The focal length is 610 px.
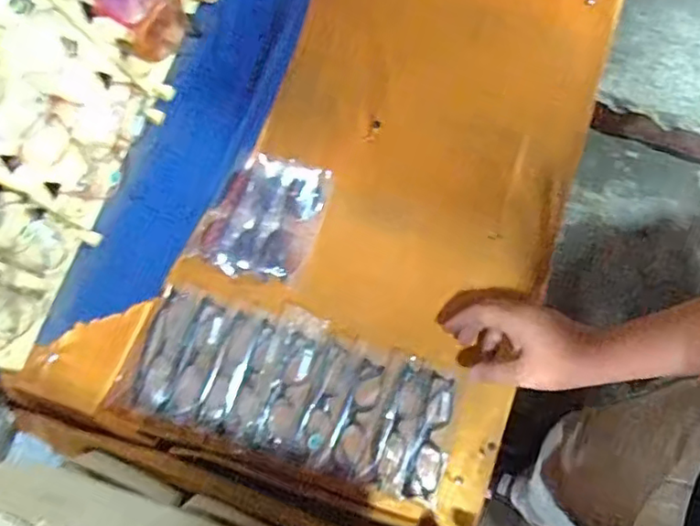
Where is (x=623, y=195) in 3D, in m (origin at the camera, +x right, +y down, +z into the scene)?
(0.662, -0.164, 1.474)

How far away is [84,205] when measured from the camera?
64.8 centimetres

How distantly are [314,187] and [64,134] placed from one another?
0.897 feet

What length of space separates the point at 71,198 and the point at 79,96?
0.105m

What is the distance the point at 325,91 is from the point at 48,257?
38.2cm

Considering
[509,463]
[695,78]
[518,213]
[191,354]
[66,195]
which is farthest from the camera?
[695,78]

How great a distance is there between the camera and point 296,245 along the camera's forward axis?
72.8cm

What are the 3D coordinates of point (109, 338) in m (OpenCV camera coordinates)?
(-0.258, 0.081, 0.653)

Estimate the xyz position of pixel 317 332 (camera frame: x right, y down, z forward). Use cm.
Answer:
(-3.7, 8.0, 70.3)

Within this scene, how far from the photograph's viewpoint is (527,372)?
580 mm

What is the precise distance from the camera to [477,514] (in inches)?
25.85

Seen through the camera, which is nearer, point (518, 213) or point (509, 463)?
point (518, 213)

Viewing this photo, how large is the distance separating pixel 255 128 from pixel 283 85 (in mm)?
65

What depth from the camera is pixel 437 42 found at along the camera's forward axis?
0.805m

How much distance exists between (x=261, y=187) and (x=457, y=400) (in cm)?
34.1

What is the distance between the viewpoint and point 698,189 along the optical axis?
57.79 inches

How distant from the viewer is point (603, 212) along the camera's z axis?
57.67 inches

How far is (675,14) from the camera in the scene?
4.761ft

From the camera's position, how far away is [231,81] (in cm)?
75.6

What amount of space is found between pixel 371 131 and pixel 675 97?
0.990 metres

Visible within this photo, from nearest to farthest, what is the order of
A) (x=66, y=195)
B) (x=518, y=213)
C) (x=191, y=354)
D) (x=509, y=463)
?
(x=66, y=195) → (x=191, y=354) → (x=518, y=213) → (x=509, y=463)

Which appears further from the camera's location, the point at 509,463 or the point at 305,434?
the point at 509,463

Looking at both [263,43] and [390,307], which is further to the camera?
[263,43]
